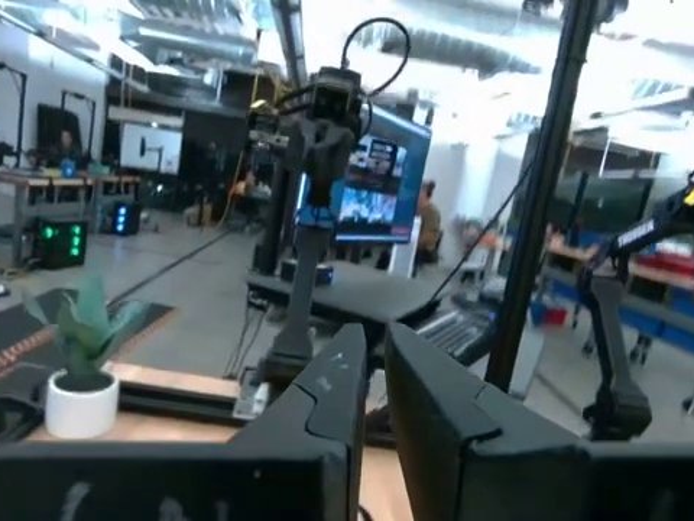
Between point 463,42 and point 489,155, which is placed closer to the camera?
point 463,42

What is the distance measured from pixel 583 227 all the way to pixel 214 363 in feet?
16.56

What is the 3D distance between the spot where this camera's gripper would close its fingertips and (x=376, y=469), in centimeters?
72.6

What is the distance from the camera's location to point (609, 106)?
569.8 centimetres

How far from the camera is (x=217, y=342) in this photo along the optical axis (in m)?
3.56

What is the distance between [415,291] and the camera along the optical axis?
152.1 cm

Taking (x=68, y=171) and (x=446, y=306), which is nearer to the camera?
(x=446, y=306)

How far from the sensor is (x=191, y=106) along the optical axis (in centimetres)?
613.1

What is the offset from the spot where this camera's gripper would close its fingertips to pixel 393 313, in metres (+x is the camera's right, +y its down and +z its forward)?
(0.113, 0.115, 1.098)

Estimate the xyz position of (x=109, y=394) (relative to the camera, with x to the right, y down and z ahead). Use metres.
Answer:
(-0.371, 0.209, 0.711)

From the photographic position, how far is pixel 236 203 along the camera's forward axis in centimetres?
660.3

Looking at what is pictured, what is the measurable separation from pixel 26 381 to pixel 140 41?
480.3 cm

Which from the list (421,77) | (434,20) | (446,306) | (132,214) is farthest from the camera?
(132,214)

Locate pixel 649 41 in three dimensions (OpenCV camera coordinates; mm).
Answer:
(3069, -2224, 4842)

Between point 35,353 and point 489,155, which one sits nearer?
point 35,353

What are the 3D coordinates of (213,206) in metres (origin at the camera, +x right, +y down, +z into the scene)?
(-1.877, -0.757, 6.494)

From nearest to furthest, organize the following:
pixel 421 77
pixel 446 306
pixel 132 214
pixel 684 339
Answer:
1. pixel 446 306
2. pixel 684 339
3. pixel 421 77
4. pixel 132 214

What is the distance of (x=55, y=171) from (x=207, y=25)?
2598mm

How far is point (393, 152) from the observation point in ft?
5.10

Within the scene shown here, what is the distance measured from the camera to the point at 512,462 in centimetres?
4.7

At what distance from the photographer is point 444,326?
4.354 ft

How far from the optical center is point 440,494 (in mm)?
69

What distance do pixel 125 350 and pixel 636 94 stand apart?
5884 mm

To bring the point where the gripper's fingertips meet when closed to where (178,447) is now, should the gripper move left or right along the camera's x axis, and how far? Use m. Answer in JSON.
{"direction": "left", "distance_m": 0.019}

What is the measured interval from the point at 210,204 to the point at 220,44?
6.848 ft

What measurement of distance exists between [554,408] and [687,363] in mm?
2659

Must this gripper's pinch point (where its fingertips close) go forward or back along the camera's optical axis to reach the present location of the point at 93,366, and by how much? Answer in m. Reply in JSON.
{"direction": "forward", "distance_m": 0.587}
